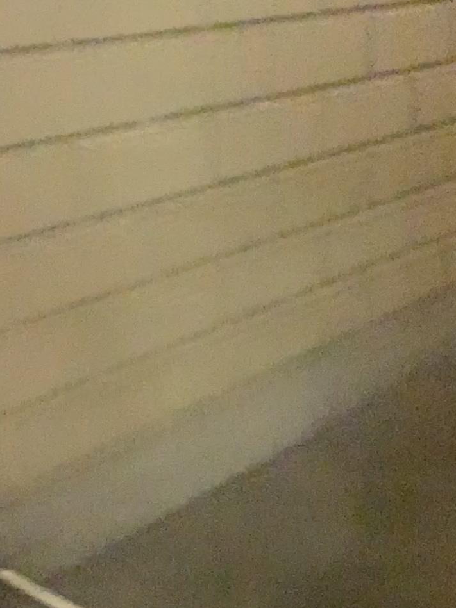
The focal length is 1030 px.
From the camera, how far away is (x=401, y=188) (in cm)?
481

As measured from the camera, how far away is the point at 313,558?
3564mm

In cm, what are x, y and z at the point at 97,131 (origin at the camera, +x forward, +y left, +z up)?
(339, 43, 57)

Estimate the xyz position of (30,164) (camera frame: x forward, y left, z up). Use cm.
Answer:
(321, 62, 44)

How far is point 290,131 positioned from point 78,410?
1.43 m

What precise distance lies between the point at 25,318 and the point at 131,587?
97cm

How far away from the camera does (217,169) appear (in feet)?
12.7

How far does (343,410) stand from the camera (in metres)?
4.69

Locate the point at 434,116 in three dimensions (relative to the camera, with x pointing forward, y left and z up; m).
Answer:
(4.94, -0.98, 0.89)

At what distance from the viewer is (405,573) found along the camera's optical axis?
3440mm

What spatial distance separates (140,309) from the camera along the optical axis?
3.69 meters

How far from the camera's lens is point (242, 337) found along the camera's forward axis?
13.6 ft

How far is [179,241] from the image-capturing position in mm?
3778

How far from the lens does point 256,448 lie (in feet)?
14.1
